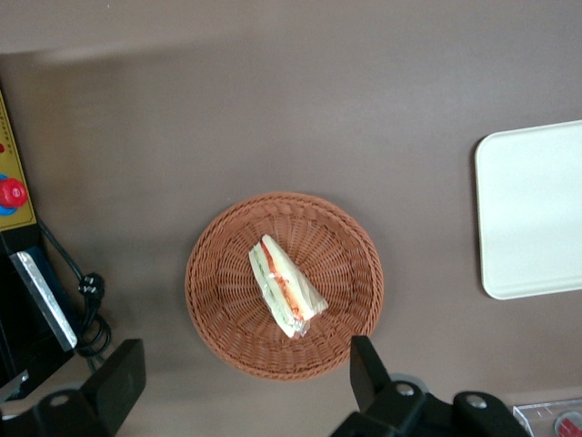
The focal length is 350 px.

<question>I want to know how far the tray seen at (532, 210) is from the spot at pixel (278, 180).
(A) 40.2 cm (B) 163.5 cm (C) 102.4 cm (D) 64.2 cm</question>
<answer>(A) 40.2 cm</answer>
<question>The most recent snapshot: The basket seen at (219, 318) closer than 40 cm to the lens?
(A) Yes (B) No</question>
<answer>(B) No</answer>
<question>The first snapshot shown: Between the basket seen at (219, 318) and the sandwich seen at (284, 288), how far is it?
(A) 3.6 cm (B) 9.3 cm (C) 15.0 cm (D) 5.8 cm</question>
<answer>(C) 15.0 cm</answer>
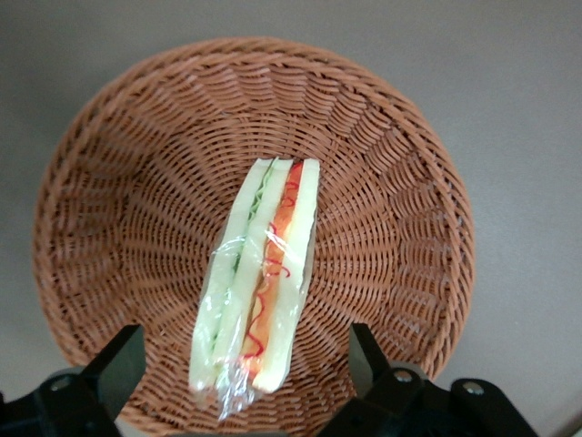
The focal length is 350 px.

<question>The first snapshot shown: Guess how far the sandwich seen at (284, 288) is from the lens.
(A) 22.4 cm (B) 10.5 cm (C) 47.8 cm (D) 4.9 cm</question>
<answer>(C) 47.8 cm</answer>
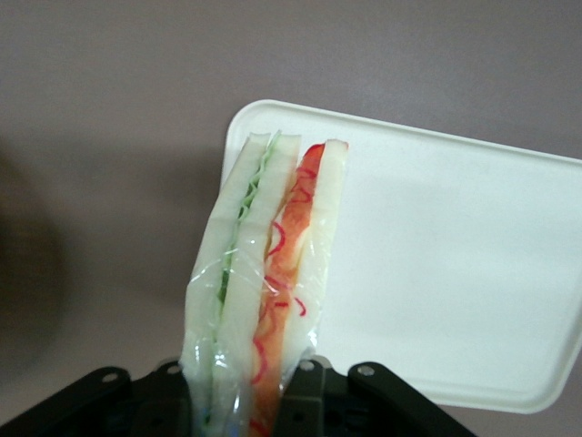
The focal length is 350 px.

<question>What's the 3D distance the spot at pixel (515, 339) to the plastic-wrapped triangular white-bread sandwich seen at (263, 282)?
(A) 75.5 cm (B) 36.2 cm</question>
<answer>(B) 36.2 cm</answer>
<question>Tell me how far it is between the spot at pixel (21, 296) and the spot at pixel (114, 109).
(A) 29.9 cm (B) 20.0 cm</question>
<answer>(B) 20.0 cm</answer>
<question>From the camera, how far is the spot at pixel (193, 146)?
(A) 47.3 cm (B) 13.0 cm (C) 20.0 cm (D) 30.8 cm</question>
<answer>(D) 30.8 cm</answer>
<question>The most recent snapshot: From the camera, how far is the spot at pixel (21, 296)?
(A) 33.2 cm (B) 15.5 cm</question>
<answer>(A) 33.2 cm</answer>
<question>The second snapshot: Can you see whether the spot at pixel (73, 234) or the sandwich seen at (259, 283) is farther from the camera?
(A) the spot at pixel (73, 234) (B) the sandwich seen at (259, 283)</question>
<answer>(A) the spot at pixel (73, 234)</answer>
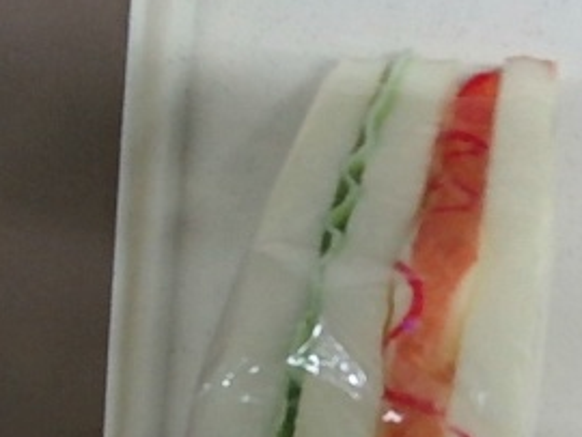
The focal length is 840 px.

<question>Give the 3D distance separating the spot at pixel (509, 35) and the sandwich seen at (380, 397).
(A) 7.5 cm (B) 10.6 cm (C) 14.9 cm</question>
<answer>(B) 10.6 cm</answer>
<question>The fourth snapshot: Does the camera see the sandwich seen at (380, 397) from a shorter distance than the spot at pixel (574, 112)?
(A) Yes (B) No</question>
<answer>(A) Yes</answer>
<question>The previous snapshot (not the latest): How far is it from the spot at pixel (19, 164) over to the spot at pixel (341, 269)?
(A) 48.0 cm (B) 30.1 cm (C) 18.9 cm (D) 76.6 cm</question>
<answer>(B) 30.1 cm</answer>
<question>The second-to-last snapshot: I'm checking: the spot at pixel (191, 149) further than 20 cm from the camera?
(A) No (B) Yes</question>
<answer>(B) Yes</answer>
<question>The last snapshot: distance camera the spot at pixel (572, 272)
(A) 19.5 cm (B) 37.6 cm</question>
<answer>(A) 19.5 cm</answer>
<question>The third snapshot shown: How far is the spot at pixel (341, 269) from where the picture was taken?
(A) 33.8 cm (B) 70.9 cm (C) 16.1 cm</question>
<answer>(A) 33.8 cm</answer>
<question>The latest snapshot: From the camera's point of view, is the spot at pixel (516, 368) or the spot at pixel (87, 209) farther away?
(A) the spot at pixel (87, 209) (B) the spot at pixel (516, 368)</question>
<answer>(A) the spot at pixel (87, 209)</answer>
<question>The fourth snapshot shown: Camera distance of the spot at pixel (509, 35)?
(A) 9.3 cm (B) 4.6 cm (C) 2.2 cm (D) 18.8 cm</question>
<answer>(D) 18.8 cm</answer>
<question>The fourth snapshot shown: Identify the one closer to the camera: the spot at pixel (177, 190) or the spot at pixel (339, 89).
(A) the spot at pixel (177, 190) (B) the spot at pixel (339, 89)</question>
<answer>(B) the spot at pixel (339, 89)</answer>
